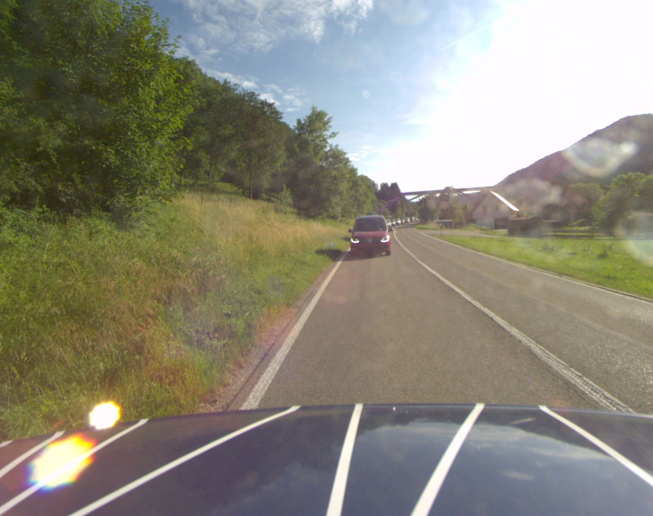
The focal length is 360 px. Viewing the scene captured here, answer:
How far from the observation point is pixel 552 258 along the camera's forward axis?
14293 mm

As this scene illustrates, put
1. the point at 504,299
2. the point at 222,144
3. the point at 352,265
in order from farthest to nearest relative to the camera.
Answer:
1. the point at 222,144
2. the point at 352,265
3. the point at 504,299

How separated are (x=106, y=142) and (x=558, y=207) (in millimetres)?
78090

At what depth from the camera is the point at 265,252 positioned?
12533mm

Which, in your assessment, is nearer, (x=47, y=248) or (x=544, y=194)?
(x=47, y=248)

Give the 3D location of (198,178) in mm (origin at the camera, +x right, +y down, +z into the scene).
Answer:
(-22899, -14758, 66907)

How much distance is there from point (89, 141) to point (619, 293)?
13.4 meters

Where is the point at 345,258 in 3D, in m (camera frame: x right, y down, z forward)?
(0.95, -0.03, 16.09)

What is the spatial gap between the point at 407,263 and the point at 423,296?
581 centimetres

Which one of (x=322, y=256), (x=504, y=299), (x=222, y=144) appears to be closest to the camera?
(x=504, y=299)

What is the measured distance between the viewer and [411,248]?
63.3ft

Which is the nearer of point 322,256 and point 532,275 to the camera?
point 532,275

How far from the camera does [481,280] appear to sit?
899 cm

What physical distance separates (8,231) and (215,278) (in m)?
4.25

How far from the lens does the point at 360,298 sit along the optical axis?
25.4 ft

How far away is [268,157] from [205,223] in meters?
50.4

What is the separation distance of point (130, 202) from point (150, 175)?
1.29 meters

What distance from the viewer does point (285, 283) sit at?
9.16m

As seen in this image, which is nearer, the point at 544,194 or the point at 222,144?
the point at 222,144

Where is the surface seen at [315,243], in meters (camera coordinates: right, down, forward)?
(-0.50, -0.92, 21.70)

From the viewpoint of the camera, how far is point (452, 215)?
67.6 m

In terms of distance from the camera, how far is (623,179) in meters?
49.3

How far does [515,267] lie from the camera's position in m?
11.4
